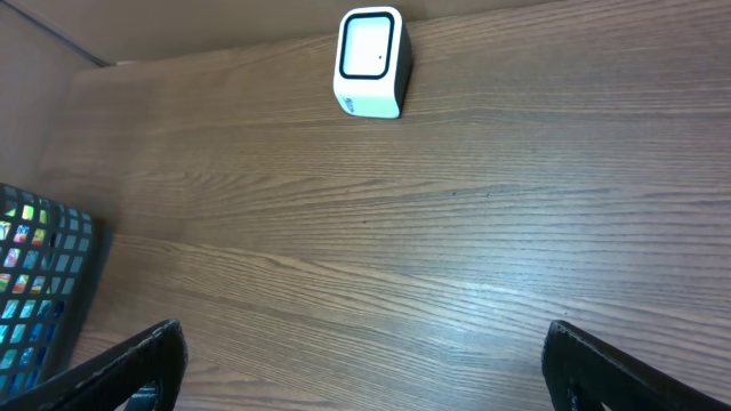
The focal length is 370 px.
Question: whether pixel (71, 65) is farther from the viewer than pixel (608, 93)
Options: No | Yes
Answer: Yes

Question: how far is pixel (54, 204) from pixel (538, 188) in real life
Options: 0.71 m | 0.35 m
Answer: 0.71 m

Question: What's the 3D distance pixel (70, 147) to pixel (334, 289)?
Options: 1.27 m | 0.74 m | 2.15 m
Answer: 0.74 m

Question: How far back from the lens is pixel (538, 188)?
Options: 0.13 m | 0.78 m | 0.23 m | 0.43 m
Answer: 0.43 m

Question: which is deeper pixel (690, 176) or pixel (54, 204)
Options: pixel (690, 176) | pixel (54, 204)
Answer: pixel (54, 204)

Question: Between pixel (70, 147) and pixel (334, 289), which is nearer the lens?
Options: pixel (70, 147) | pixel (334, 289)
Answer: pixel (334, 289)

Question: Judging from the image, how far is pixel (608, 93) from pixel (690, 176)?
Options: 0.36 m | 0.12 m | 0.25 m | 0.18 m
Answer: 0.12 m

